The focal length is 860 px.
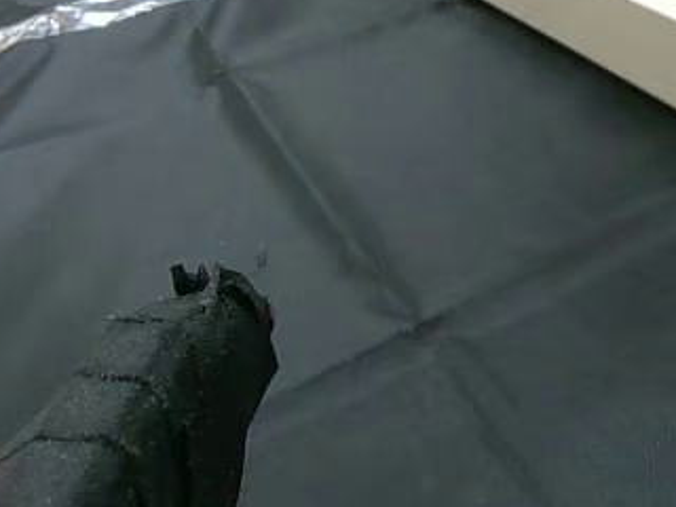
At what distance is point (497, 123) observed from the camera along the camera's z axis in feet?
0.973

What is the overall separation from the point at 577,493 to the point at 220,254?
138 mm

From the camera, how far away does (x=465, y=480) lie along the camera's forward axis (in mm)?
185

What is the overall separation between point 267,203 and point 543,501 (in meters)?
0.148

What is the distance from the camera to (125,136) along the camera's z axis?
0.351 meters

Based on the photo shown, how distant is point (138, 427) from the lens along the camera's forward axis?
7.4cm

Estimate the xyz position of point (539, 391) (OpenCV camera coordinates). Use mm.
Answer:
(47, 32, 198)

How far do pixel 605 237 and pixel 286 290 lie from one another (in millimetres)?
91

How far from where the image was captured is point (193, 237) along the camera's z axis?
0.284 m

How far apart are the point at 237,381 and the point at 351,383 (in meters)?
0.124

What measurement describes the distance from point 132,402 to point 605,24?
0.877ft

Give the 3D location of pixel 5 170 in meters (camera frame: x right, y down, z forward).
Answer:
(-0.124, -0.032, 0.349)

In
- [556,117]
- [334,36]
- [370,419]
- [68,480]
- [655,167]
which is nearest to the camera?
[68,480]

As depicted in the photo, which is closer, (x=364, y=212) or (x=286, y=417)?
(x=286, y=417)

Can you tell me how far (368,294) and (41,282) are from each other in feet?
0.351

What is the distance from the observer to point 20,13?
49.8cm

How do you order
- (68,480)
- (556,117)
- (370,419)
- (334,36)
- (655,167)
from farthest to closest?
(334,36)
(556,117)
(655,167)
(370,419)
(68,480)

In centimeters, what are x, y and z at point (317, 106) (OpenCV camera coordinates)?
(-0.7, -5.7, 33.6)

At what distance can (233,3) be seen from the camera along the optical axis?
444 mm

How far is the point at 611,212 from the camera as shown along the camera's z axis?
0.243 metres

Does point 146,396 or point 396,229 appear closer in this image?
point 146,396

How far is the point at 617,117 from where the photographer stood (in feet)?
0.930

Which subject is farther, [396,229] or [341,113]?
[341,113]
